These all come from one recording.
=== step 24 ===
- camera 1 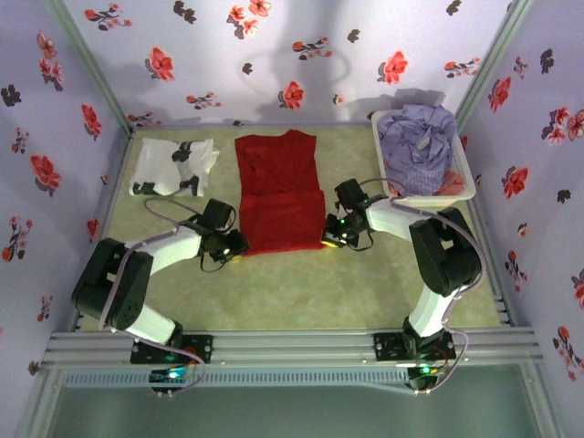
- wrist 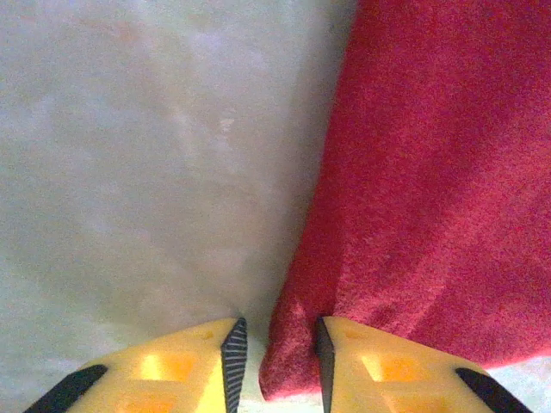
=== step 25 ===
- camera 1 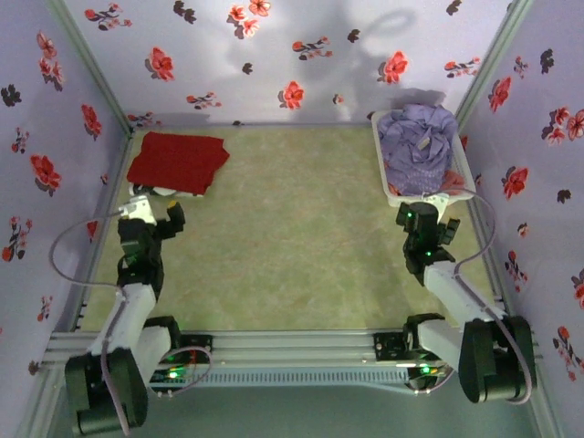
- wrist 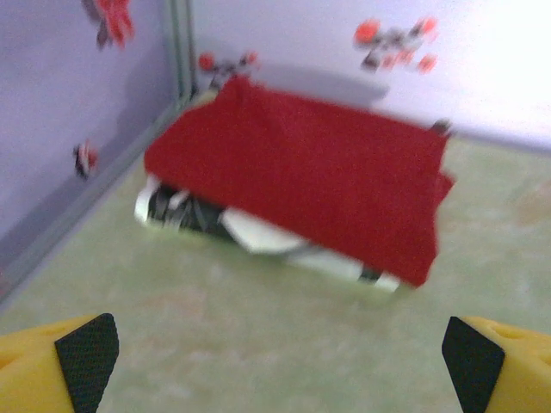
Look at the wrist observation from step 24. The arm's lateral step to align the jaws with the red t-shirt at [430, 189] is 4.2 cm to the right.
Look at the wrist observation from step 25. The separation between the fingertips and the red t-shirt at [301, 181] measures 20.8 cm.
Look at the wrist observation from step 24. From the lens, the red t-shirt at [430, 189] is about 9.5 cm away.
